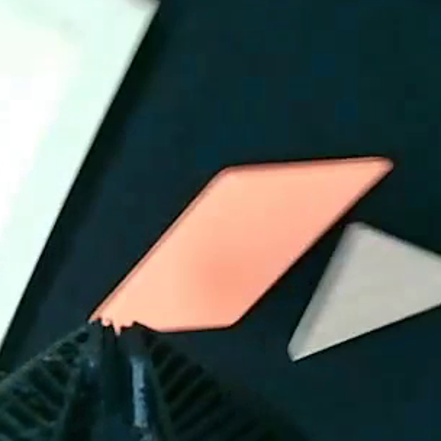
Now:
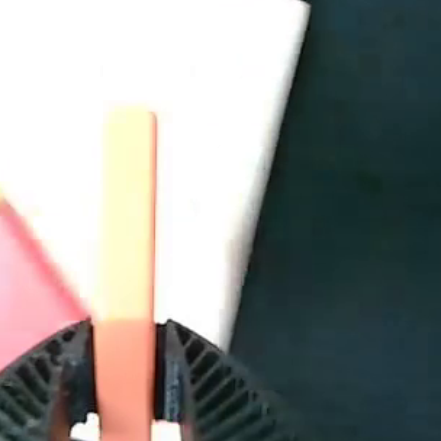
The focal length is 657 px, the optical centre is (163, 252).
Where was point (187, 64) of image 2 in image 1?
[25, 54]
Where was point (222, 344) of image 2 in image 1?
hidden
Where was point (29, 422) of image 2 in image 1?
on the gripper
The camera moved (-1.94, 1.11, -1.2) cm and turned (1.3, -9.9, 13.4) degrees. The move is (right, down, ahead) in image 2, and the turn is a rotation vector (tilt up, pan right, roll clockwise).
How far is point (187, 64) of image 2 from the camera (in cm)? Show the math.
Same point in image 1: (25, 54)
Lens distortion: small
Without the rotation = (25, 54) rotated by (-1.3, 9.9, -13.4) degrees = (101, 98)
Parallax in x = 101 - 187 = -86 px
Pixels from centre = 101 - 163 = -62 px
Depth = (focal length * move right - pixels from centre * move ahead) / parallax = (657 * (-1.94) - (-62) * (-1.2)) / (-86) = (-1274.58 - 74.4) / (-86) = -1348.98 / (-86) = 15.7 cm
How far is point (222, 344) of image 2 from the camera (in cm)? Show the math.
Same point in image 1: hidden, so can't triangulate
Depth by eye ~ 18.0 cm
